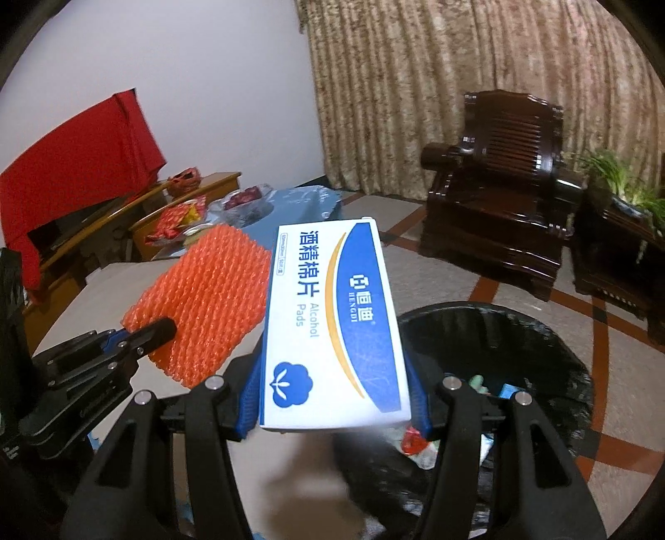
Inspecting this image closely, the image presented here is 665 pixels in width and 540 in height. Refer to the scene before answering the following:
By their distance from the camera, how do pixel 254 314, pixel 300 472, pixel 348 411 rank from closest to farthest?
pixel 348 411, pixel 254 314, pixel 300 472

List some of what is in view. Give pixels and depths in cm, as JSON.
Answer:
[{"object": "dark wooden armchair", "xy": [498, 182], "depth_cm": 130.7}, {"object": "black-lined trash bin", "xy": [519, 332], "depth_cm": 31.2}]

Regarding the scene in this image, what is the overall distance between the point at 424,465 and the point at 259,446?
0.809 ft

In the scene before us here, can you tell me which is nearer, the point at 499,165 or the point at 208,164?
the point at 499,165

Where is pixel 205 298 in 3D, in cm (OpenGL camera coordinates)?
(-10.1, -2.1, -18.2)

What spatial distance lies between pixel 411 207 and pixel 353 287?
6.836 feet

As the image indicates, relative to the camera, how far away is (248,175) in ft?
6.568

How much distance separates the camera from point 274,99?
1883 millimetres

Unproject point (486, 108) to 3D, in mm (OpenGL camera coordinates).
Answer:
(995, 1064, -1173)

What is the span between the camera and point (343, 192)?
2561 mm

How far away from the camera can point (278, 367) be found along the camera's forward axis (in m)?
0.087

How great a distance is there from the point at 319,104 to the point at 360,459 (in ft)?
9.144

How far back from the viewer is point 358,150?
2262 mm

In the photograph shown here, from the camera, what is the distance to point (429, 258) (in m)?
1.382

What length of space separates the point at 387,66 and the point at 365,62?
0.228m

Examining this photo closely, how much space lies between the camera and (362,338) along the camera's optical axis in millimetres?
93

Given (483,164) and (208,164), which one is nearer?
(483,164)

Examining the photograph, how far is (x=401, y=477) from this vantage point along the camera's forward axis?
18.2 cm
